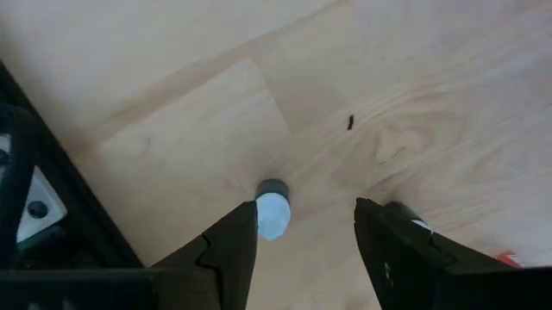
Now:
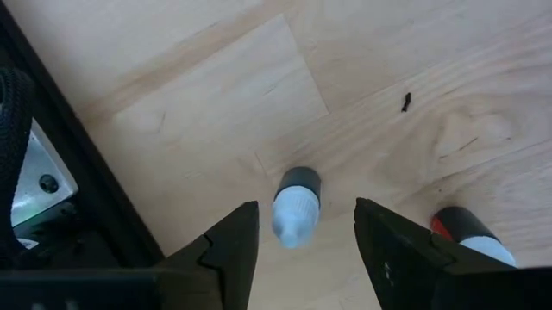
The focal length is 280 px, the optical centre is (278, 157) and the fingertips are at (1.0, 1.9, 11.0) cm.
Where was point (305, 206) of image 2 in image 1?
[278, 209]
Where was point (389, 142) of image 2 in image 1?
[340, 154]
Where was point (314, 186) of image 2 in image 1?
[284, 192]
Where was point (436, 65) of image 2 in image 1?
[369, 94]
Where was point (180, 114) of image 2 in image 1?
[164, 140]
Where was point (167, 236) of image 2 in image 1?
[148, 250]
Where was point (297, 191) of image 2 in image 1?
[272, 197]
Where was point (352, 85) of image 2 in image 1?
[308, 111]
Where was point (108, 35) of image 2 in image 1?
[94, 74]
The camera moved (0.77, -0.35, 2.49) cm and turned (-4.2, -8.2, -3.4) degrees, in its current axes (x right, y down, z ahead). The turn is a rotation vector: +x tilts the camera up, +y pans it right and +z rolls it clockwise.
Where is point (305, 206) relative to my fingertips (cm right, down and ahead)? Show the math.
Match in image 1: (278, 209)
Lens distortion: small
Corrected for the turn = (278, 209) rotated by (4.2, 8.2, 3.4) degrees = (316, 189)
Shift in y = 189 - 206 = -17 px
Pixels from centre = 189 - 157 = 32 px
Depth = (focal length · move down - pixels from centre · move ahead) / shift = (280 · (-0.35) - 32 · 2.49) / (-17) = (-98 - 79.68) / (-17) = -177.68 / (-17) = 10.5 cm
Right of the camera = (x - centre x) · depth / focal length = (305 - 278) · 10.5 / 280 = 1.0 cm
Down from the camera = (y - centre y) · depth / focal length = (206 - 157) · 10.5 / 280 = 1.8 cm
From the fingertips = (right, down, depth) - fingertips = (1.0, 1.8, 10.5) - (1.0, 1.9, 11.0) = (0.0, -0.1, -0.5) cm
Between the fingers? yes
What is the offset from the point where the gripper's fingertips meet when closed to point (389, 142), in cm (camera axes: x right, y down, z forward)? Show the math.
Match in image 1: (340, 154)
Lens distortion: small
Corrected for the turn = (340, 154) rotated by (4.2, 8.2, 3.4) degrees = (385, 138)
Shift in x = 385 - 389 = -4 px, too small to triangulate
Depth ≈ 12.2 cm
Right of the camera = (x - centre x) · depth / focal length = (389 - 278) · 12.2 / 280 = 4.8 cm
Down from the camera = (y - centre y) · depth / focal length = (142 - 157) · 12.2 / 280 = -0.7 cm
From the fingertips = (right, down, depth) - fingertips = (4.8, -0.7, 12.2) - (1.0, 1.9, 11.0) = (3.8, -2.6, 1.2) cm
Between the fingers? no
